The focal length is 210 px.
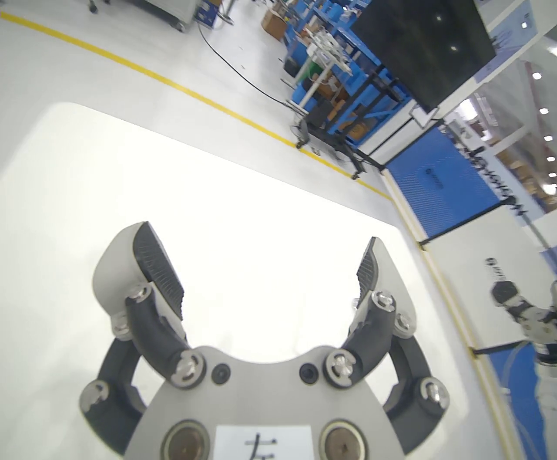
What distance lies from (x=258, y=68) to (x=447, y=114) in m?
2.65

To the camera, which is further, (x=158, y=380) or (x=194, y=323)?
(x=194, y=323)

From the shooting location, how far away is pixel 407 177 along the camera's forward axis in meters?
3.07

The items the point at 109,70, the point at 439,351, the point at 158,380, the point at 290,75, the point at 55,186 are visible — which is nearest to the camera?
the point at 158,380

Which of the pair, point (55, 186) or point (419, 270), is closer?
point (55, 186)

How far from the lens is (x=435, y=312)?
633mm

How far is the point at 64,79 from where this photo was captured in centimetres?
104.6

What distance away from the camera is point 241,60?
2.65m

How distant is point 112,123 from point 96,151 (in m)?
0.07

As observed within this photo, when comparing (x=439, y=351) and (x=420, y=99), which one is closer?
(x=439, y=351)

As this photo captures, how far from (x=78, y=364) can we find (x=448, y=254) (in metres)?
3.30

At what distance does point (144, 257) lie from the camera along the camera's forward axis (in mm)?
88

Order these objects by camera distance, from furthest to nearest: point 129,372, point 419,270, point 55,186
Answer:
point 419,270 > point 55,186 > point 129,372

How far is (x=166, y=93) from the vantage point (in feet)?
4.85

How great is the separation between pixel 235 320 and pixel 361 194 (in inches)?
103.22

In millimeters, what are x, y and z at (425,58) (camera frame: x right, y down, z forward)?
(1309, -1454, 1622)

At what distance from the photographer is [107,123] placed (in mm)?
301

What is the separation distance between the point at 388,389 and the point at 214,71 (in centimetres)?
269.2

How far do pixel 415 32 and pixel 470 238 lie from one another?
2202 millimetres

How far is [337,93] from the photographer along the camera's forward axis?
2.73m

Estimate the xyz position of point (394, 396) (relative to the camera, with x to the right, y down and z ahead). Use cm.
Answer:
(4.3, 5.7, 6.8)

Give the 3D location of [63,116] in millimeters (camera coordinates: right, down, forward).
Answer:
(-289, -157, 266)

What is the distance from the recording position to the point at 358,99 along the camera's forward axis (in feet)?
7.61
